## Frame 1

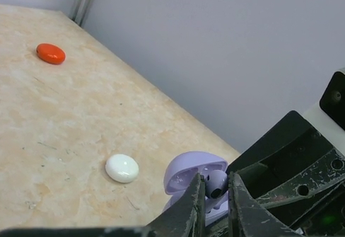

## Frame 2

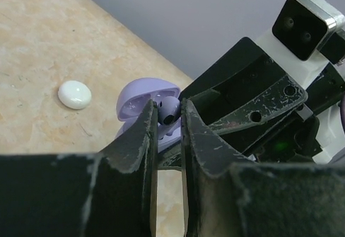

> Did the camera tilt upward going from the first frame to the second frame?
No
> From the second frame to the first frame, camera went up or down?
Up
